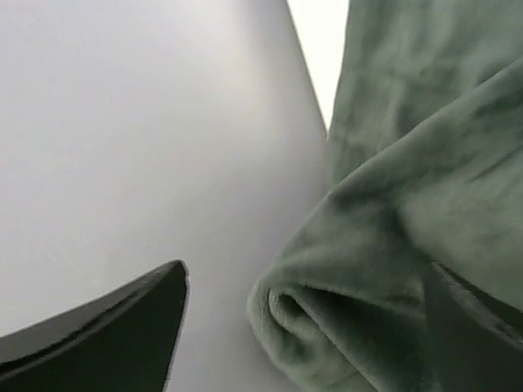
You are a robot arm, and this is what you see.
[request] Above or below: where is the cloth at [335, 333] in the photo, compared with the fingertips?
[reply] below
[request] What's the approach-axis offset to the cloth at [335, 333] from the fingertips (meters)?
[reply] approx. 0.032 m
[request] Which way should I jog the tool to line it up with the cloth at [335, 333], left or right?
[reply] right
